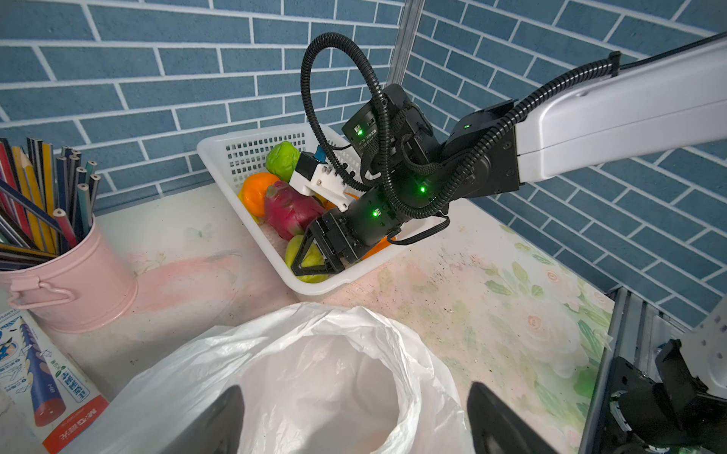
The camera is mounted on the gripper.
Aligning the claw with the green fruit at column 284, row 155 in the tool frame takes 11.6 cm to the left and 2.4 cm up.
The horizontal offset in the image from the tool tip to the small orange at column 251, row 196 is 17.0 cm to the left.
The approach-axis offset between the TCP and the small orange at column 251, row 196 is 36.6 cm.
Looking down the gripper's axis, the fingertips are behind the green fruit at column 284, row 155 by 40.2 cm.
